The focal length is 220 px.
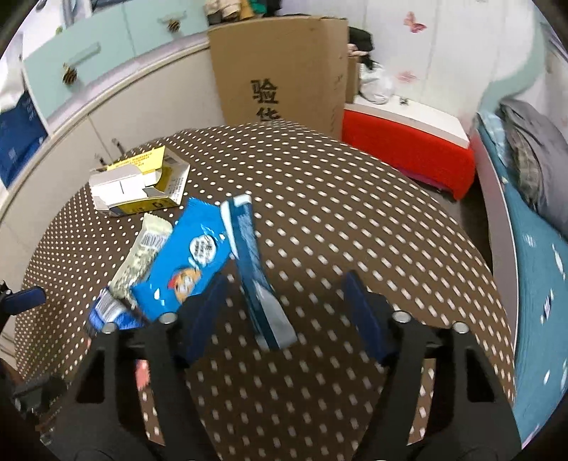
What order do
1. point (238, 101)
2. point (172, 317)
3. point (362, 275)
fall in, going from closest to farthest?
point (172, 317), point (362, 275), point (238, 101)

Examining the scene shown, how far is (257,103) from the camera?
2.421 ft

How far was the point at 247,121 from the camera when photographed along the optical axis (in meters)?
0.819

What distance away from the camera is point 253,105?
0.751m

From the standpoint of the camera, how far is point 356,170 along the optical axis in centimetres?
18.4

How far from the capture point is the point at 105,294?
0.109 metres

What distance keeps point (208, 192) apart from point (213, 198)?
0.011 metres

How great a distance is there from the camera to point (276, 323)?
0.111 m

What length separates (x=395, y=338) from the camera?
0.064m

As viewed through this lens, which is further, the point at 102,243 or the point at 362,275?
the point at 102,243

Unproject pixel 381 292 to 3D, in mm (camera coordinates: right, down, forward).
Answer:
(59, 46, 120)

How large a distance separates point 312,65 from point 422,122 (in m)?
0.657

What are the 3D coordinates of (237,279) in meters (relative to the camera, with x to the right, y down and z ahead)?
(-0.030, 0.039, 0.132)

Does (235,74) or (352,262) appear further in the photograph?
(235,74)

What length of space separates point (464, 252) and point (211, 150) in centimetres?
25.8

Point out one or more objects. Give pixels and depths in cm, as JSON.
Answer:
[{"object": "slim blue packet", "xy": [248, 248], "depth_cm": 13.7}, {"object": "red bench", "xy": [408, 149], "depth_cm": 94.4}]

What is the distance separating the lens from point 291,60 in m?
0.555

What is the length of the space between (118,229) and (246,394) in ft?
0.586
